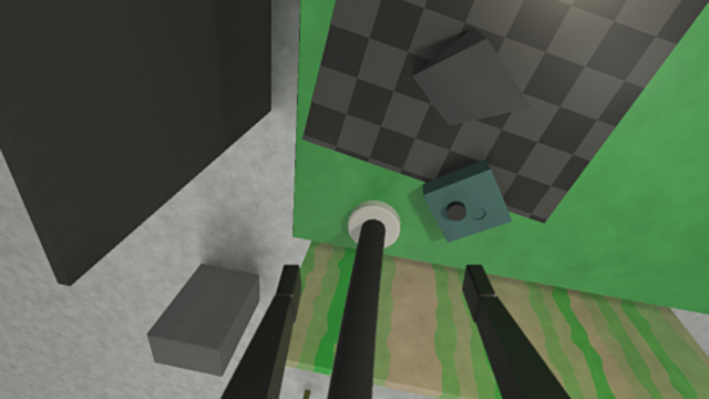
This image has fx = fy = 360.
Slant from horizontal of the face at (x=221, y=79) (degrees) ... 90
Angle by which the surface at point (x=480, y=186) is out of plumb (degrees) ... 90
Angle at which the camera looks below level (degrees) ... 58
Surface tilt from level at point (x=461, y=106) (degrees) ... 49
